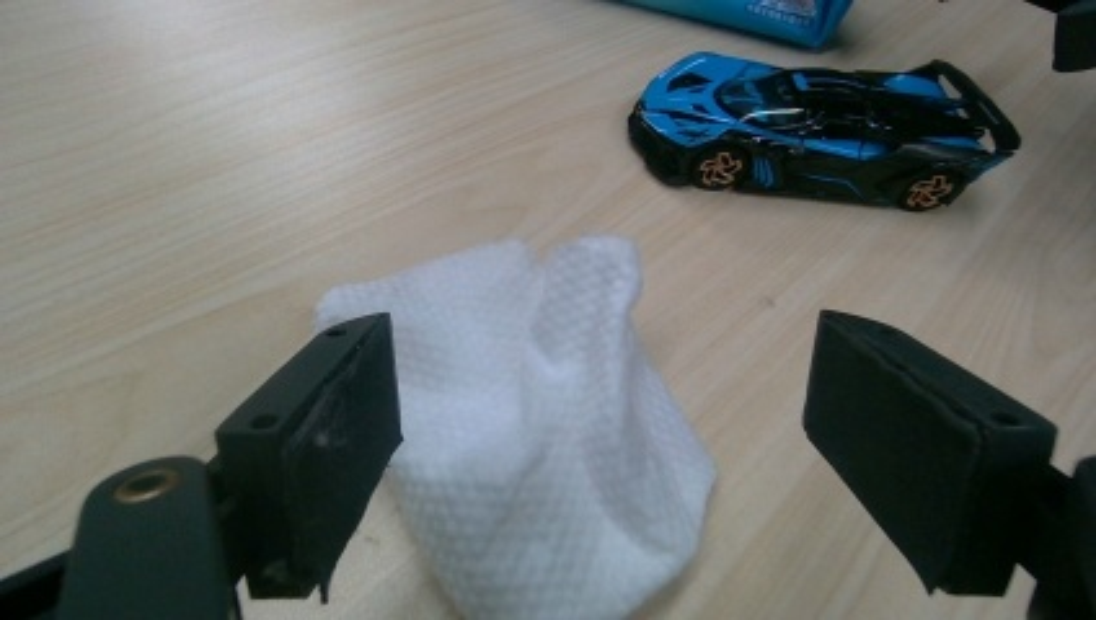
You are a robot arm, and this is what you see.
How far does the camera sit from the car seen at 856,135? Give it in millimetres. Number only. 222
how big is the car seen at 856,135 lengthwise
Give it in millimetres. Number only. 155
